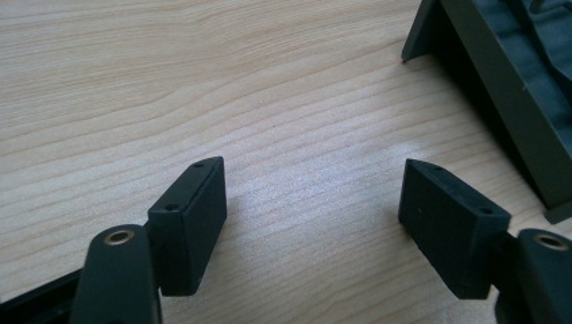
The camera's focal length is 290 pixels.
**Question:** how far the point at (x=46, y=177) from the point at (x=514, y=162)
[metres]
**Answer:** Close to 0.186 m.

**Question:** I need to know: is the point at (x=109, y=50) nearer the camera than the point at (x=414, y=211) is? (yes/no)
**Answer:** No.

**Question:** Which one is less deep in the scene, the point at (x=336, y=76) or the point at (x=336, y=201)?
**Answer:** Should be the point at (x=336, y=201).

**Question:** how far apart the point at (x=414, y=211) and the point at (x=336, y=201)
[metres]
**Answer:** I'd say 0.032 m.

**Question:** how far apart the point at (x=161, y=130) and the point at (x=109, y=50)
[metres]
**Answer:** approx 0.061 m

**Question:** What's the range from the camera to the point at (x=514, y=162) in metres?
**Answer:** I'd say 0.117 m.

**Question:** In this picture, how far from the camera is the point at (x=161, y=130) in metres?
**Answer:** Looks like 0.124 m.

